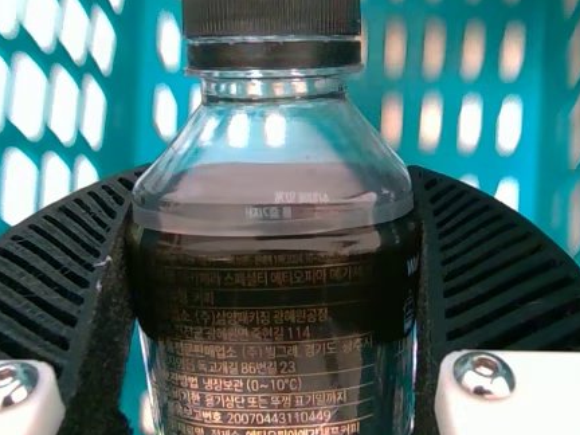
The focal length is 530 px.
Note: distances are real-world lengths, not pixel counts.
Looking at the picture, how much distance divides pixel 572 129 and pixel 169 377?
0.189 meters

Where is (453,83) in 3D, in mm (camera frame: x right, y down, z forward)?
(76, -62, 238)

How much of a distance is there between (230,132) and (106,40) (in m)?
0.172

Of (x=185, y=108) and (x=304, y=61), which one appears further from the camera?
(x=185, y=108)

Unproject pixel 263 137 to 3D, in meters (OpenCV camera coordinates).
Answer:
(-0.005, -0.015, 0.099)

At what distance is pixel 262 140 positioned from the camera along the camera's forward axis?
9.9 centimetres

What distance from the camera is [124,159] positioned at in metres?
0.259

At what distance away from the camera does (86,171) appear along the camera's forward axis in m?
0.241

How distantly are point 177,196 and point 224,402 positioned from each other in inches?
1.54

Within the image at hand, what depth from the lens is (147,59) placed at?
257 millimetres

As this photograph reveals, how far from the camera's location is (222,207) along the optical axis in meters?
0.095

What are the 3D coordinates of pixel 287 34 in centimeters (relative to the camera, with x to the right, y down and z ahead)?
(0.0, -3.3, 9.3)

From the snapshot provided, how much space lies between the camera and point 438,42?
23.6 centimetres

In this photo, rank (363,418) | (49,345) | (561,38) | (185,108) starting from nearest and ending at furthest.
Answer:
(49,345), (363,418), (561,38), (185,108)

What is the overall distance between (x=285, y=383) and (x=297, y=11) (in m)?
0.068

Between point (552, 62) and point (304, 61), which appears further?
point (552, 62)

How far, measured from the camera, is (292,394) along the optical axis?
9.8 cm

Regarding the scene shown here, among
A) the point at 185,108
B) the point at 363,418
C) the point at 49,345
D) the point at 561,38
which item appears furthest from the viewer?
the point at 185,108

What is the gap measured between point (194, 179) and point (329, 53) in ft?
0.115

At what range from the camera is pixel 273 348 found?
0.315 ft

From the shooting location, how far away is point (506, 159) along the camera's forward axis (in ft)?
0.778

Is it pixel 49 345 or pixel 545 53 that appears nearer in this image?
pixel 49 345
